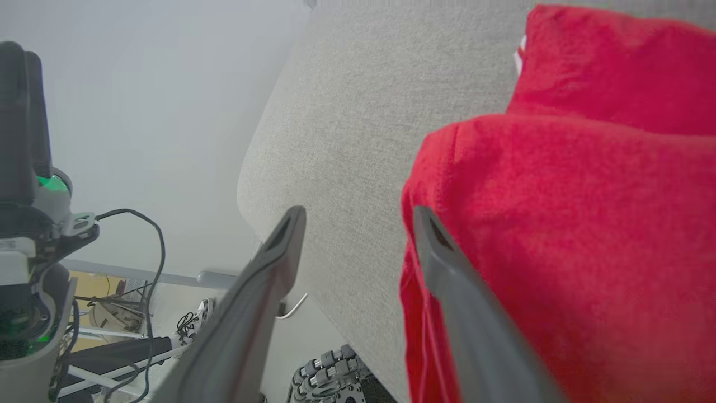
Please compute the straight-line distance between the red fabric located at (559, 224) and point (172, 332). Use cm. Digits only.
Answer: 236.0
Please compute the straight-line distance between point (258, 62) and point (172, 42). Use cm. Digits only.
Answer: 19.2
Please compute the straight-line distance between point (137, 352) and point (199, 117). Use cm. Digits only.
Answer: 148.6
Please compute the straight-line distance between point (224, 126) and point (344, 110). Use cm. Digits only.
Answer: 62.0
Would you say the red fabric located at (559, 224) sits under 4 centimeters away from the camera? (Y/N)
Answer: N.
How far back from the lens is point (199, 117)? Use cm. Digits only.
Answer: 73.7
